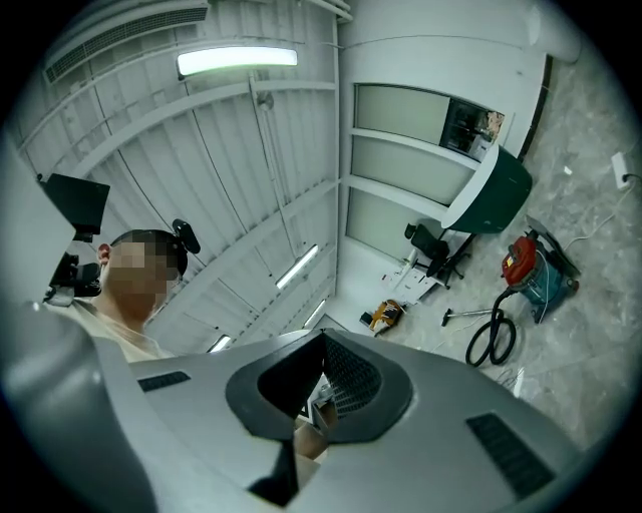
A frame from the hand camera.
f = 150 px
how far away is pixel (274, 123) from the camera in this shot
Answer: Approximately 4.9 feet.
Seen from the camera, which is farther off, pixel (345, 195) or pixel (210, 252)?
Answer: Pixel (345, 195).
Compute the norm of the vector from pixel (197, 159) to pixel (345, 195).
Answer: Approximately 9.4 feet.
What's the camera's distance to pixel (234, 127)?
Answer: Approximately 3.9 feet.
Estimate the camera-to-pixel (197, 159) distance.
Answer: Approximately 3.6 feet.
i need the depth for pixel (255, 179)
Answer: Approximately 5.8 feet.
